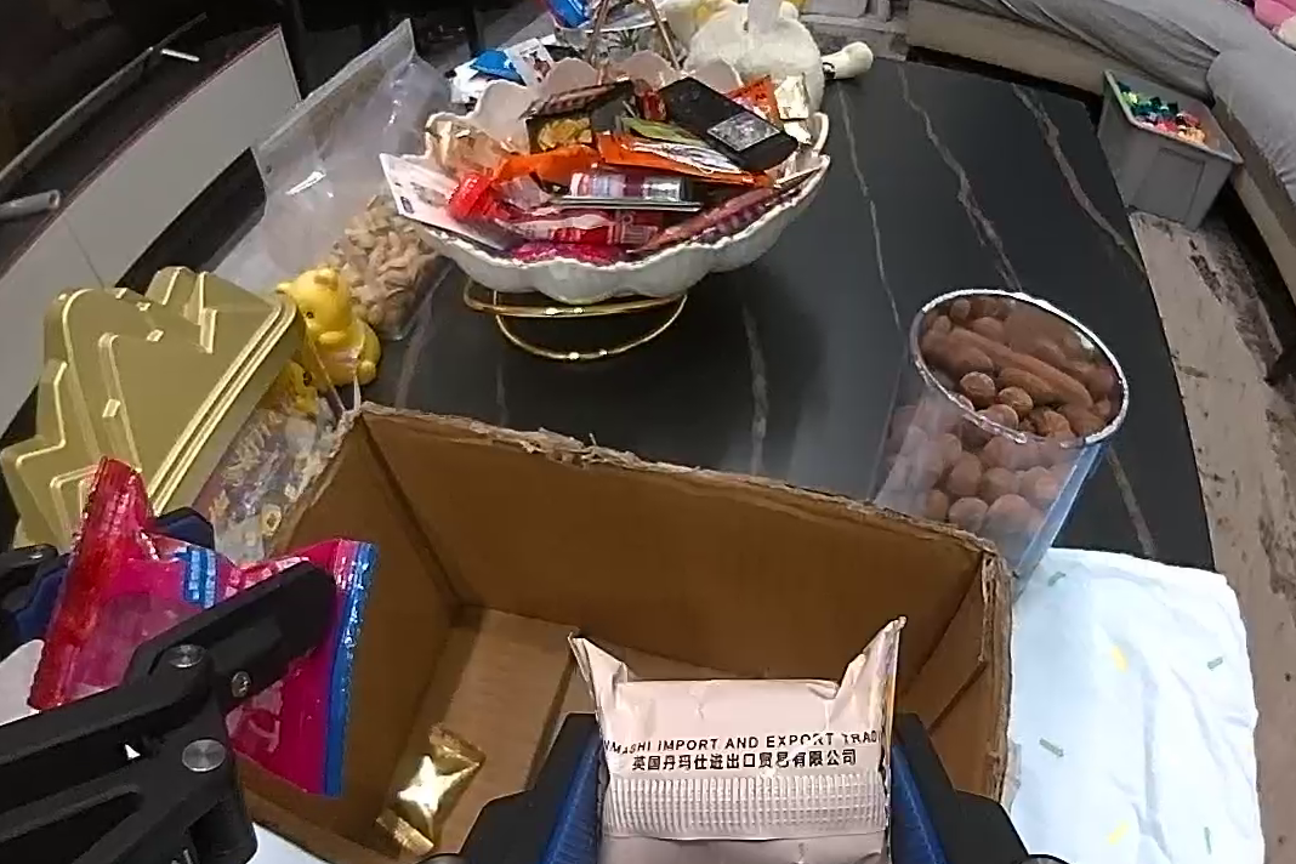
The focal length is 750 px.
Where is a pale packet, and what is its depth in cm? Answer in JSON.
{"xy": [733, 784], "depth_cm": 10.0}
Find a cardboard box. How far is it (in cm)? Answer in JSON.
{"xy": [511, 543], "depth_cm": 29.6}
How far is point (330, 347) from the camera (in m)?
0.421
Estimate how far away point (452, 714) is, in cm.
33.0
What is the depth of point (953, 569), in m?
0.237
